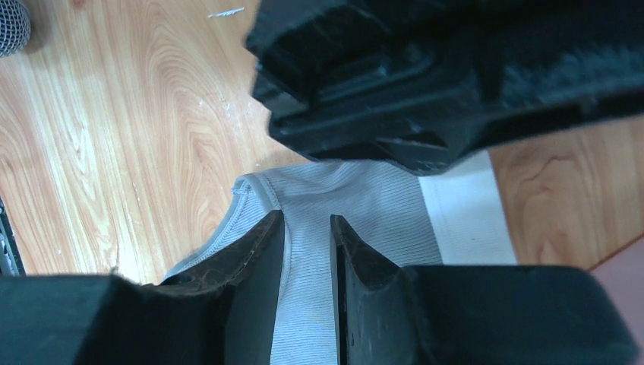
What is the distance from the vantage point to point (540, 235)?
172 millimetres

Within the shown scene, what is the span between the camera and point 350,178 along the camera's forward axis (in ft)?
0.589

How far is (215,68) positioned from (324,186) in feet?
0.322

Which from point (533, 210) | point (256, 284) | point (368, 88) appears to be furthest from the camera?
point (533, 210)

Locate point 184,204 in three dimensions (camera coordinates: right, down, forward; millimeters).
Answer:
(-88, 16, 213)

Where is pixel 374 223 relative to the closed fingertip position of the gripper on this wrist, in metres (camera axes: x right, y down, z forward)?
(0.037, 0.006, 0.033)

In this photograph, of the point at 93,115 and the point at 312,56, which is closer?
the point at 312,56

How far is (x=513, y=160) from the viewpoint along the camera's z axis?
0.556 feet

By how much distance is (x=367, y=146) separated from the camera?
0.352 feet

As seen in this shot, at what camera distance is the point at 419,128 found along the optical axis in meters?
0.066

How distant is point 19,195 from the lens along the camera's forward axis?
0.241 m

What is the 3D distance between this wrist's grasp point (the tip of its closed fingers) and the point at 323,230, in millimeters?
36

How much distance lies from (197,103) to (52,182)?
0.131m

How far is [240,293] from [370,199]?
117 mm

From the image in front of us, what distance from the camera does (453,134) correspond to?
0.093 m

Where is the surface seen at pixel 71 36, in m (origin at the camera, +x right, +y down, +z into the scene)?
(-0.164, -0.095, 0.214)

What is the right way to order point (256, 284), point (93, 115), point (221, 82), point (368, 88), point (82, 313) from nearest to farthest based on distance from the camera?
point (82, 313) → point (368, 88) → point (256, 284) → point (221, 82) → point (93, 115)

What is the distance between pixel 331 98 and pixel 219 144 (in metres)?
0.147

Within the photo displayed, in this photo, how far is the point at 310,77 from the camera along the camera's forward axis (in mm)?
72

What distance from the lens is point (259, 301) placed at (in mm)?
98

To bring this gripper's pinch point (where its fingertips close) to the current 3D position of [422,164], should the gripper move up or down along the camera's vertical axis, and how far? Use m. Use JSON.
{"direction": "up", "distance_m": 0.024}

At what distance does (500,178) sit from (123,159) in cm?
23.3

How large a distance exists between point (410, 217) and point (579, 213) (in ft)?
0.280

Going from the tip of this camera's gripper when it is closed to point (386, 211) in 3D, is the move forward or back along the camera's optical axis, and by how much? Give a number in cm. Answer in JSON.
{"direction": "forward", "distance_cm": 3.2}

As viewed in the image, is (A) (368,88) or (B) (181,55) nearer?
(A) (368,88)

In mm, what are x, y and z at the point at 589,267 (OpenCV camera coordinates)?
(142, 45, 169)

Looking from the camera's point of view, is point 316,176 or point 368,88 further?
point 316,176
